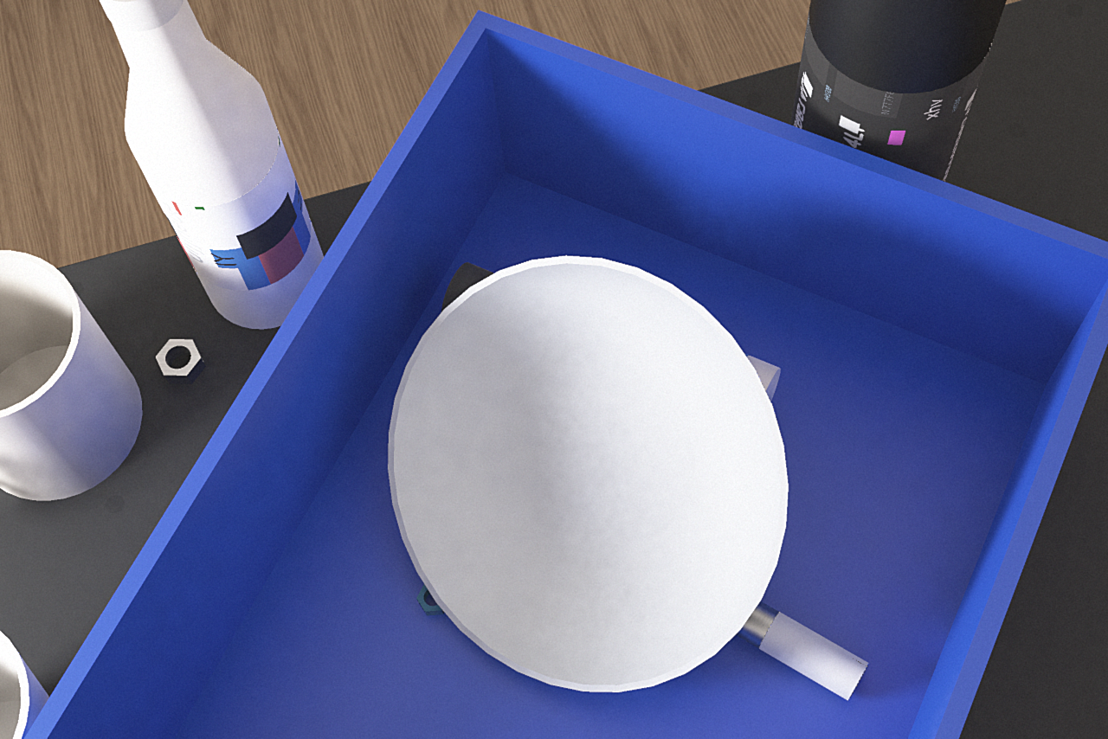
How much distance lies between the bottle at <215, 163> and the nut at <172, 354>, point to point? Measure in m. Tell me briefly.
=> About 0.148 m, straight-line.
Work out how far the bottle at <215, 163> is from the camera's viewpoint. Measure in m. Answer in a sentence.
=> It's roughly 0.629 m from the lens.
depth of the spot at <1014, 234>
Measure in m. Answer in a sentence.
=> The camera is 0.631 m from the spot at <1014, 234>.
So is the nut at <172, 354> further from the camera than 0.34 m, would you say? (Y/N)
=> Y
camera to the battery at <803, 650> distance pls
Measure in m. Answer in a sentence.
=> Its depth is about 0.654 m.
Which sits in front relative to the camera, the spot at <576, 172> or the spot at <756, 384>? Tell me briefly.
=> Closer: the spot at <756, 384>
